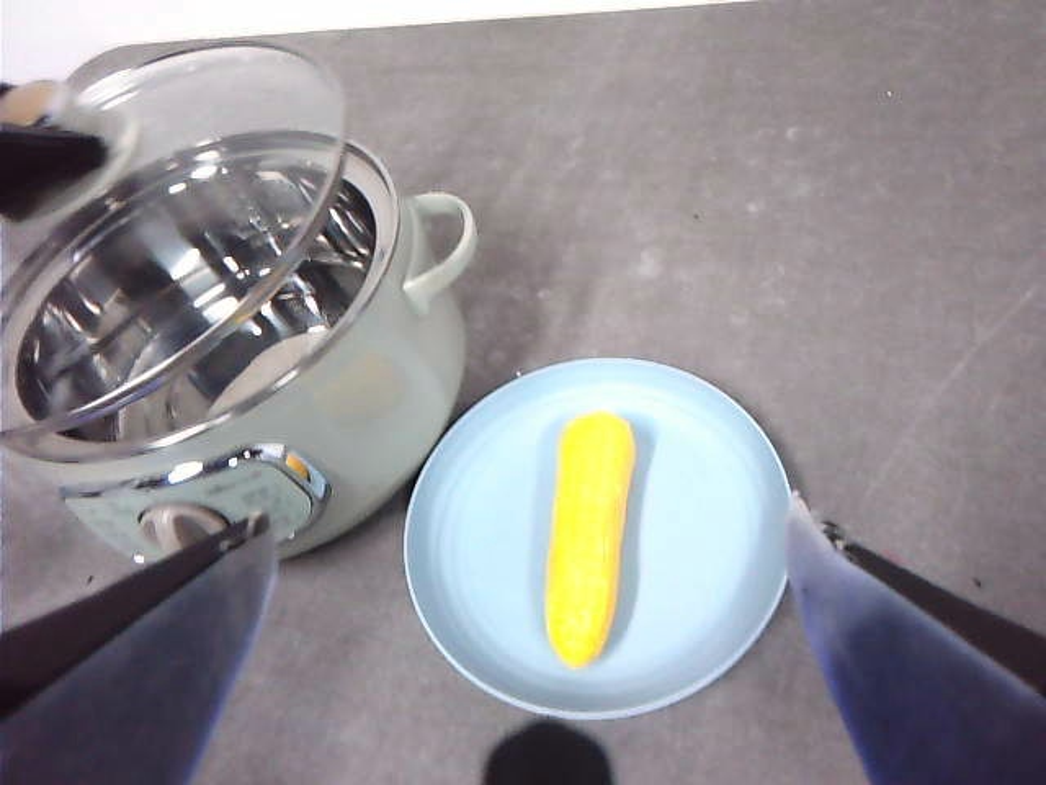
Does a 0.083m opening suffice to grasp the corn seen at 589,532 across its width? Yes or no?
Yes
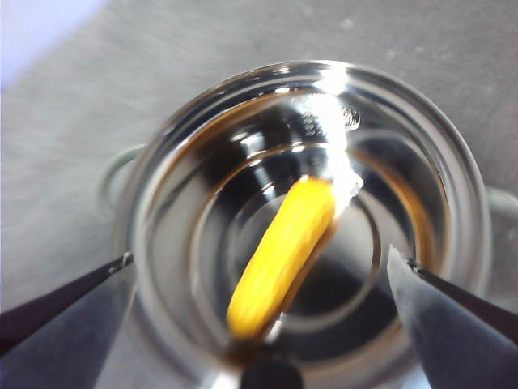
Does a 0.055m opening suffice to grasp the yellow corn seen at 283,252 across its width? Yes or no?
Yes
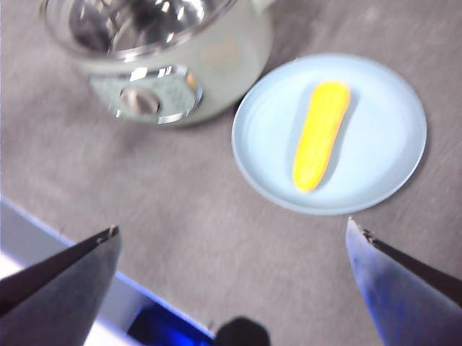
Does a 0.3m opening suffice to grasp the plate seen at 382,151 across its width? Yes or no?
Yes
